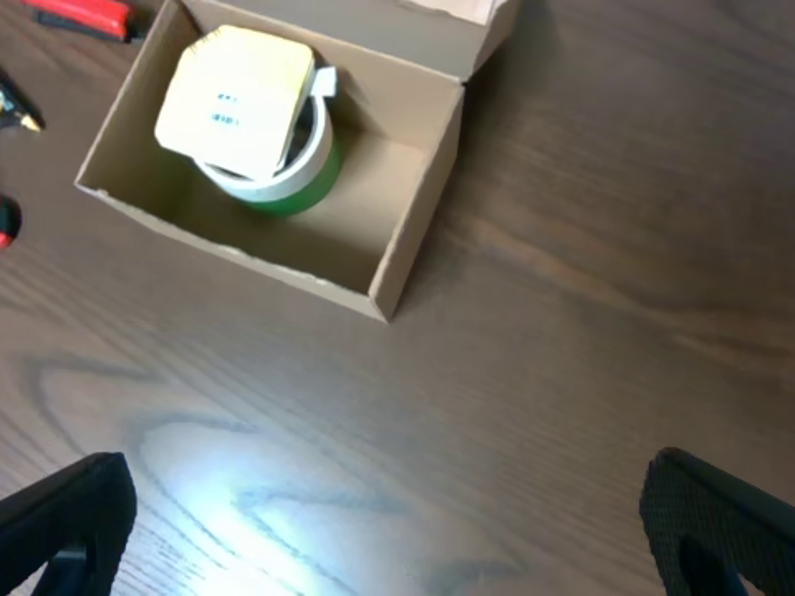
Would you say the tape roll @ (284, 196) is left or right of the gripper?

Easy: left.

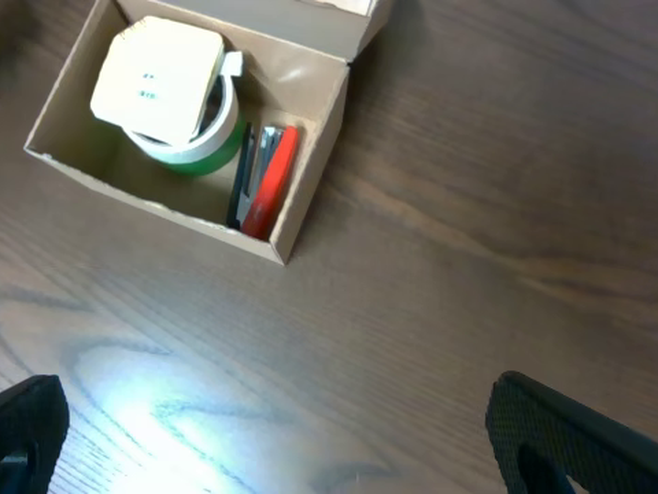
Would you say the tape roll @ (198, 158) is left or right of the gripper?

Easy: left.

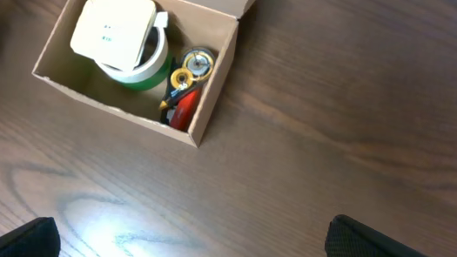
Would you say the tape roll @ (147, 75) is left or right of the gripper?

Easy: left.

